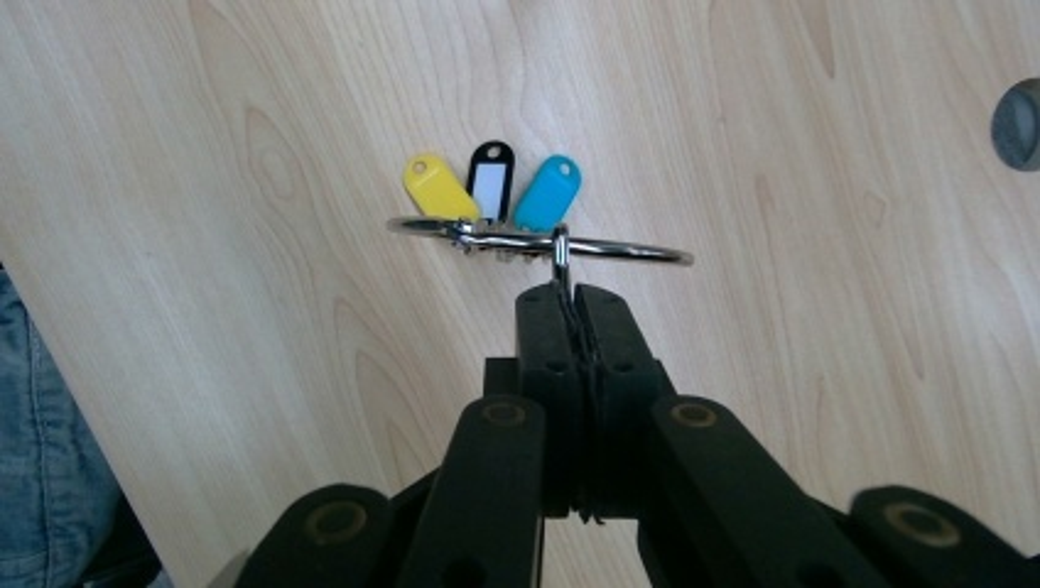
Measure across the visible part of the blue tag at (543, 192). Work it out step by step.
True size: about 2.1 cm
Edges: (529, 184), (567, 207)
Size in pixels = sqrt((567 - 529)^2 + (207 - 184)^2) = 44 px
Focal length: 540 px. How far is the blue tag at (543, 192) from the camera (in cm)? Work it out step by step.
Depth = focal length * true size / size in pixels = 540 * 2.1 / 44 = 25.8 cm
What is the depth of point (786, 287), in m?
0.286
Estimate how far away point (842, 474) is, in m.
0.306
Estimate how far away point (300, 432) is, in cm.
26.4
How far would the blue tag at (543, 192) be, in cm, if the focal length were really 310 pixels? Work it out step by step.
Depth = focal length * true size / size in pixels = 310 * 2.1 / 44 = 14.8 cm
